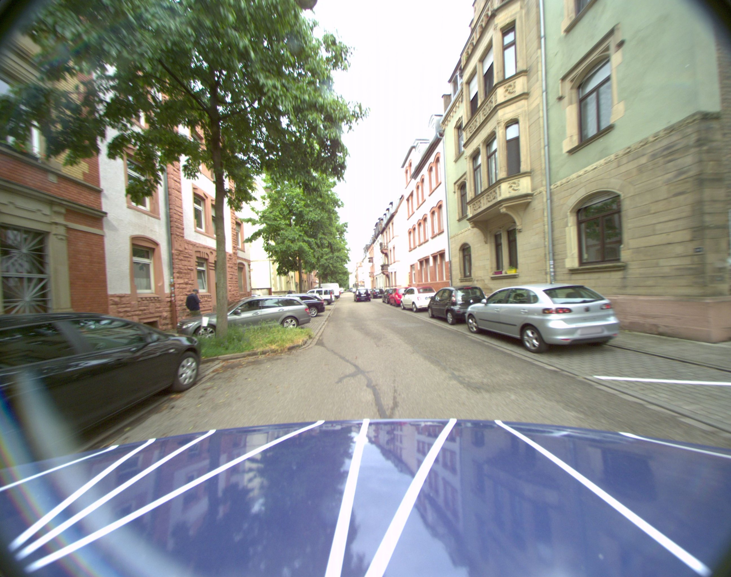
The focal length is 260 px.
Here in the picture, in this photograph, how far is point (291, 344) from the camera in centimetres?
717

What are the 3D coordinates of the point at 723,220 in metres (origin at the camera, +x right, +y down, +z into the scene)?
(7.04, -1.40, 5.07)

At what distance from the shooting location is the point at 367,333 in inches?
377

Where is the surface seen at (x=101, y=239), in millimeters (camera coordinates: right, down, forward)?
(-8701, -1721, 8431)

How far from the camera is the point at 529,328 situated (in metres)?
5.40

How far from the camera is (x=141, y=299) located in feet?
32.6

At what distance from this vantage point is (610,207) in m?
9.12

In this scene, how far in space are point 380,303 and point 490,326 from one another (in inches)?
742

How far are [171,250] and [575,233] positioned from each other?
1569 cm

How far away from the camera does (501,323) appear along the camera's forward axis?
20.9 feet

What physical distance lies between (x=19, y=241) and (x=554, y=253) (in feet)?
51.8

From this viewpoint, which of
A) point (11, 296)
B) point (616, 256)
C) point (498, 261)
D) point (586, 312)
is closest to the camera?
point (586, 312)

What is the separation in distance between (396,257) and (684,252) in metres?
29.7

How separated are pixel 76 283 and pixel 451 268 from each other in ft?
56.3

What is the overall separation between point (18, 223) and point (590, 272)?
15.0m

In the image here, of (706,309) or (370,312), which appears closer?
(706,309)

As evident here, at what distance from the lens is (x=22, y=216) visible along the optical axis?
6.36 metres

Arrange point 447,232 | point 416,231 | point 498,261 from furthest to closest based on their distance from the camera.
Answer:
point 416,231 → point 447,232 → point 498,261

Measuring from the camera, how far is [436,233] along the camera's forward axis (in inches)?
769

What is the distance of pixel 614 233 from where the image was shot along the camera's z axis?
9136mm

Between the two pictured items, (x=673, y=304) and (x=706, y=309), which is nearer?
(x=706, y=309)

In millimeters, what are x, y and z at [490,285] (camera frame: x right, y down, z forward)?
(5920, -298, 12274)

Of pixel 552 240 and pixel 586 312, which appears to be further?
pixel 552 240
